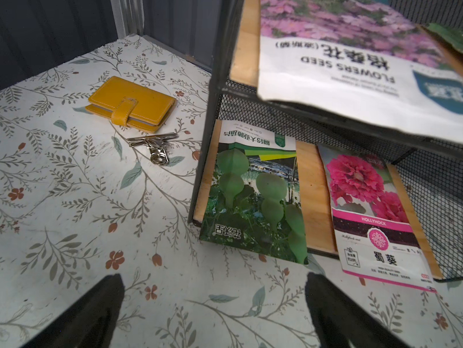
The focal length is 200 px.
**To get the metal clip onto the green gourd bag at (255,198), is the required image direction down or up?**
down

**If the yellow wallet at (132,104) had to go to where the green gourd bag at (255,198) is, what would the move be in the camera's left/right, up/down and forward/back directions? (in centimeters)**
right: 16.6 centimetres; down: 12.0 centimetres; back: 3.9 centimetres

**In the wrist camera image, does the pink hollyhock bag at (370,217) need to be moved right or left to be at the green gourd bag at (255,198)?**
left

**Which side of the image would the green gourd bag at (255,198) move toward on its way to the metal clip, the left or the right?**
left

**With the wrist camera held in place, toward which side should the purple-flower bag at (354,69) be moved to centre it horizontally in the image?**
left

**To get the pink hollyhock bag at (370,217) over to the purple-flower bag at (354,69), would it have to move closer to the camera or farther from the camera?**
closer

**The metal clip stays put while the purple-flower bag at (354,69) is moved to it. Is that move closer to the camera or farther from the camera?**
farther

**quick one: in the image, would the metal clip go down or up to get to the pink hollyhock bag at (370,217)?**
down

